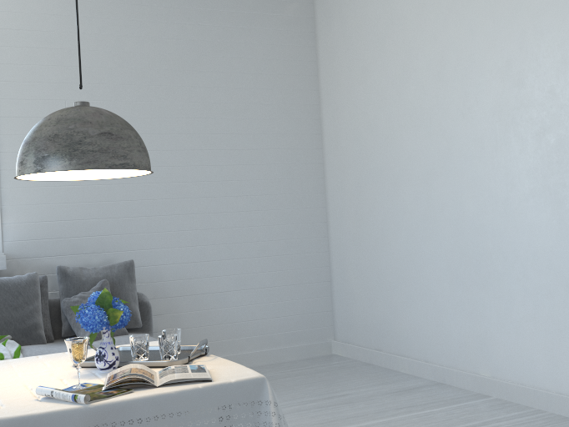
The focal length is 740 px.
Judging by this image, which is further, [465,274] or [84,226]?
[84,226]

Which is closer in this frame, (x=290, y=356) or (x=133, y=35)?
(x=133, y=35)

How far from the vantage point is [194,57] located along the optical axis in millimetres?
6889

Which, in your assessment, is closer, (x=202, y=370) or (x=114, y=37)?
(x=202, y=370)

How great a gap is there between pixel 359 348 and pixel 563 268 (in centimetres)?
266

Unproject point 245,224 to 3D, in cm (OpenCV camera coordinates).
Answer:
(-37, 11, 704)

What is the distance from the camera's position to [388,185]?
639 cm

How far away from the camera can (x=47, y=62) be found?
6318mm

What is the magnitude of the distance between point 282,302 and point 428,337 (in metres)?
1.69

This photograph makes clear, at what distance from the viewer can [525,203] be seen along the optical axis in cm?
492

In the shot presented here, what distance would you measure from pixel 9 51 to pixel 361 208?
3.34m

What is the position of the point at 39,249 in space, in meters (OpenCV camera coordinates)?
(-2.06, 0.30, 6.23)

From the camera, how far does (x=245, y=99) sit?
23.3 feet

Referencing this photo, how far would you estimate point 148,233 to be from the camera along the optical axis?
6642 mm

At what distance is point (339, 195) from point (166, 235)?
67.1 inches

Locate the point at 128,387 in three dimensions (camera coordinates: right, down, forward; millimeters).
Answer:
(-618, 688, 2942)

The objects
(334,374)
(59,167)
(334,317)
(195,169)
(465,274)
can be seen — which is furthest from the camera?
(334,317)

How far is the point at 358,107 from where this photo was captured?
6.77 metres

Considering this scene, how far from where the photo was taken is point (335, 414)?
508 centimetres

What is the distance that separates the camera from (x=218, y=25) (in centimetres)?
700

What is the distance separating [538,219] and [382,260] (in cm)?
192

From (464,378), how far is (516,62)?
2344mm

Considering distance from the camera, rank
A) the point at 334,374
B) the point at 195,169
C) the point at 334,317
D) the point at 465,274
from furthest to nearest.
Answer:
the point at 334,317, the point at 195,169, the point at 334,374, the point at 465,274
